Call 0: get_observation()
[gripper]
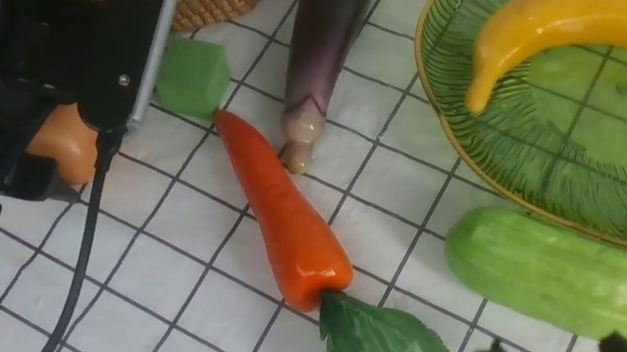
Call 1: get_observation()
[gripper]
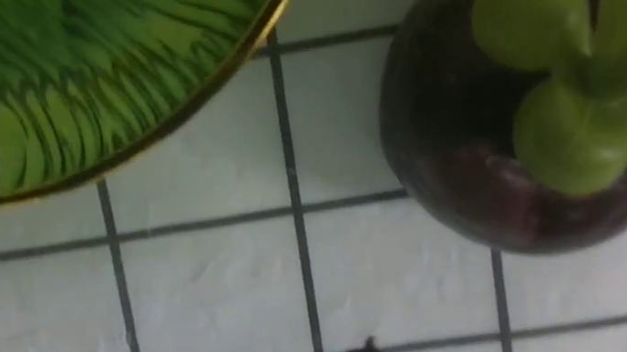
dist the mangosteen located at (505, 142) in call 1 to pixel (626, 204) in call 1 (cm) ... 2.5
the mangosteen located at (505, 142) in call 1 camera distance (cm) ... 15.7
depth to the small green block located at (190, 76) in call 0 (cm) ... 49.7
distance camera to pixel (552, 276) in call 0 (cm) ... 42.0
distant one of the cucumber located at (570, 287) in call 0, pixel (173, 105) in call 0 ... pixel (173, 105) in call 0
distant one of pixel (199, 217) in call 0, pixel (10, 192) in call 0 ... pixel (199, 217) in call 0
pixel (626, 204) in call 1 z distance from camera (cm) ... 16.0
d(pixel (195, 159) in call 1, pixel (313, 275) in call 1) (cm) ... 4.2
